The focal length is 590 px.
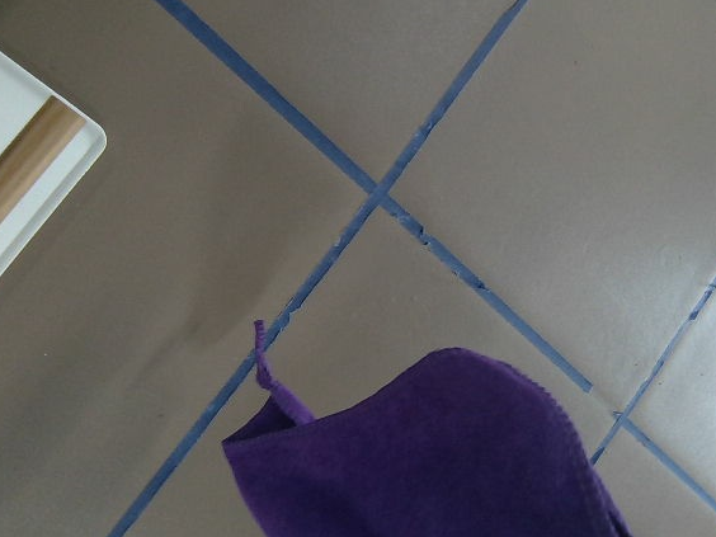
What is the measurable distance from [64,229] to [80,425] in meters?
0.124

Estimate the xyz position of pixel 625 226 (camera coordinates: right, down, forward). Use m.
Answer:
(0.249, -0.039, 0.545)

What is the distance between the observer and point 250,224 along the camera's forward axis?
38.2 centimetres

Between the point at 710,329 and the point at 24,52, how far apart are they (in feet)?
2.259

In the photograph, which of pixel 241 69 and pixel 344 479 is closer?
pixel 344 479

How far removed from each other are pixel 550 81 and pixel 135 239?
33.0cm

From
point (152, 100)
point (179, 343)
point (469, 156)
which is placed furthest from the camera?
point (469, 156)

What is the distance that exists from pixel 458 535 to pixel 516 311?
1.062 ft

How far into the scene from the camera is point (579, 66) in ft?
1.537

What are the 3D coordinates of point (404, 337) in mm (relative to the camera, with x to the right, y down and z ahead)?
(36, 54, 463)

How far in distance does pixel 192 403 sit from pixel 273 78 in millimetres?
218

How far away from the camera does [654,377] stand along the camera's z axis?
63.0 cm

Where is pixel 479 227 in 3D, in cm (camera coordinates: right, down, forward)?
(9.6, -3.2, 46.7)

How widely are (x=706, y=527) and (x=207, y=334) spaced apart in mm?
746

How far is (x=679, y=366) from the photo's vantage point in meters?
0.645

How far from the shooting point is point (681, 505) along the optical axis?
730 mm

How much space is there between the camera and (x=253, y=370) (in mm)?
411

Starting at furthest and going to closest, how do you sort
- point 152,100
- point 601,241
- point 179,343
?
1. point 601,241
2. point 179,343
3. point 152,100

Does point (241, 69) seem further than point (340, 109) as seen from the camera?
No

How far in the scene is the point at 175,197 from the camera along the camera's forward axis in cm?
35.7

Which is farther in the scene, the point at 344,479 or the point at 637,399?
the point at 637,399

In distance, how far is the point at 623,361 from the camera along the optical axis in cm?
59.8

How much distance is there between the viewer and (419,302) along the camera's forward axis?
1.512 ft
